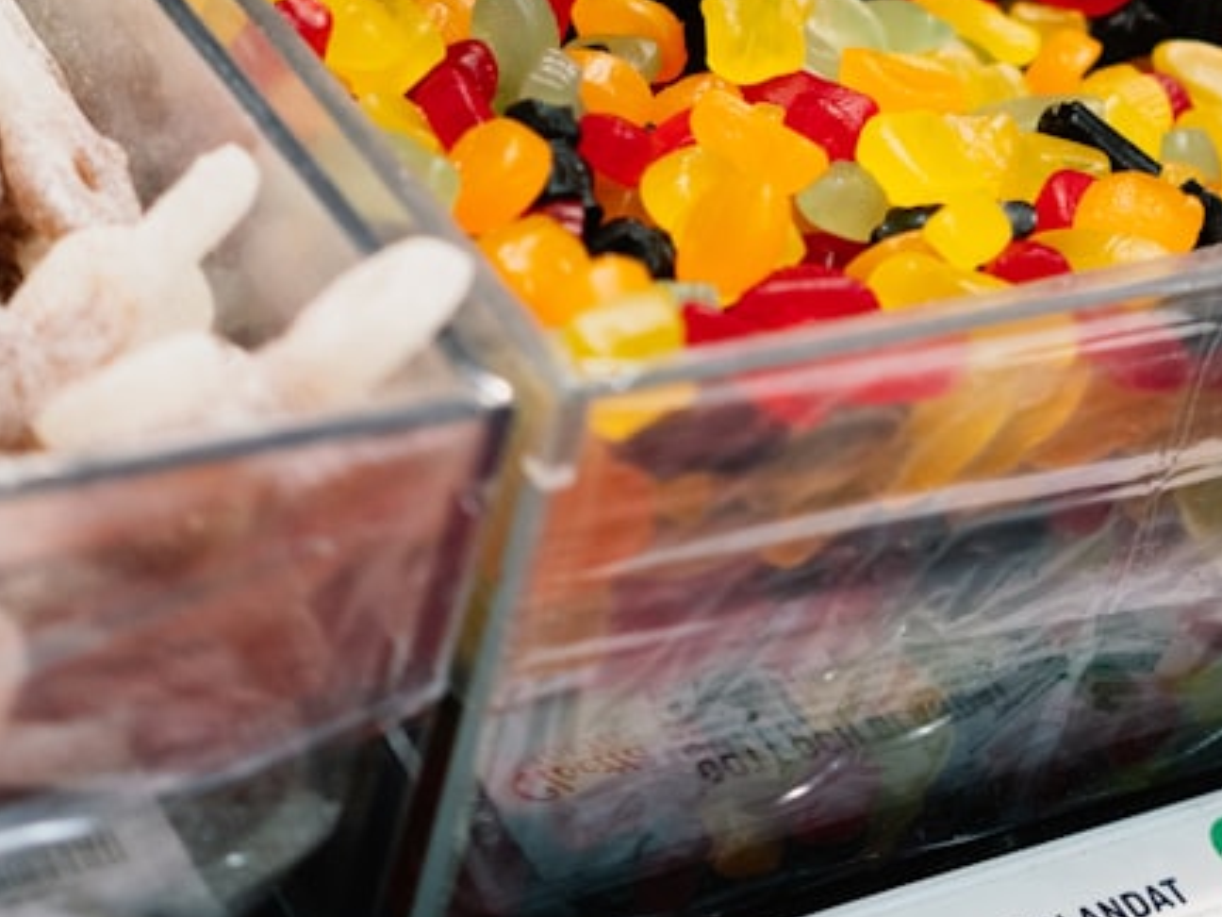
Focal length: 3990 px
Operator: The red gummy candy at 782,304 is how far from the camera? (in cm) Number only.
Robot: 69.2
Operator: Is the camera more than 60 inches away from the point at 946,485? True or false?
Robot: false
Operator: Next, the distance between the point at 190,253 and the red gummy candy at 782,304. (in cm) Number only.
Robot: 10.2
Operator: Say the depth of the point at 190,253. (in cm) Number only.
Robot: 65.9
